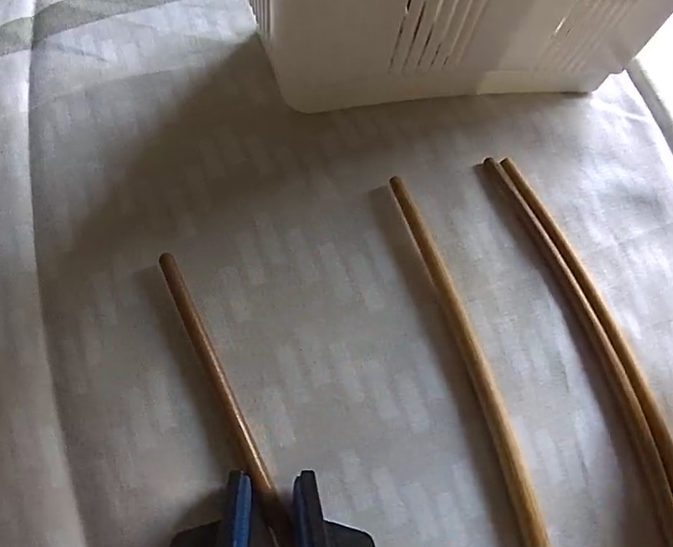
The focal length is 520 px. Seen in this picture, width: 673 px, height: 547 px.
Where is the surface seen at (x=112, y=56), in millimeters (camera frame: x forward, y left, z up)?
(161, 76, 82)

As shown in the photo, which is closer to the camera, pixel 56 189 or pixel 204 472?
pixel 204 472

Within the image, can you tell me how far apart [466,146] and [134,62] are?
0.116m

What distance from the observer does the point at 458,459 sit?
0.423 feet

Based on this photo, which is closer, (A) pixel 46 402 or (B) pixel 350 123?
(A) pixel 46 402

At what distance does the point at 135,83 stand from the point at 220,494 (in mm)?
133

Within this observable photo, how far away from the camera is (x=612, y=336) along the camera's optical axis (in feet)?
0.474

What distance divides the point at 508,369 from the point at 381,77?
9.2 centimetres

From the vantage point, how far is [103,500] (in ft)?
0.371

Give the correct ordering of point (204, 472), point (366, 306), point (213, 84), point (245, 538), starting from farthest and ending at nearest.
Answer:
point (213, 84) > point (366, 306) > point (204, 472) > point (245, 538)

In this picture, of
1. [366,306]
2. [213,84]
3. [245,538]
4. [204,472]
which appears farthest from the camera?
[213,84]

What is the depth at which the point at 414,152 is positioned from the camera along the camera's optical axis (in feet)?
0.522

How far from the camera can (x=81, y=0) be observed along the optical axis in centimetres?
17.2

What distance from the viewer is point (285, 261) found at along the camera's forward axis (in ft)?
0.464

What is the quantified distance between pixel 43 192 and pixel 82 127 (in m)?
0.026

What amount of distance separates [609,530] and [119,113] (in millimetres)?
203

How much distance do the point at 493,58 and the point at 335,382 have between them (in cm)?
11.2

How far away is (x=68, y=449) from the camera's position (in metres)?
0.116

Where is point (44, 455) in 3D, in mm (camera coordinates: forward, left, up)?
(115, 78, -47)

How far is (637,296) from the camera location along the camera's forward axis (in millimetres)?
155

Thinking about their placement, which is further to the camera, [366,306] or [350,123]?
[350,123]

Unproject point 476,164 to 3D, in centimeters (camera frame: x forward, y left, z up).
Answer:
(16.1, -4.6, 3.6)

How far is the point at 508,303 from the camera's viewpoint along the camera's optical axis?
14.6cm
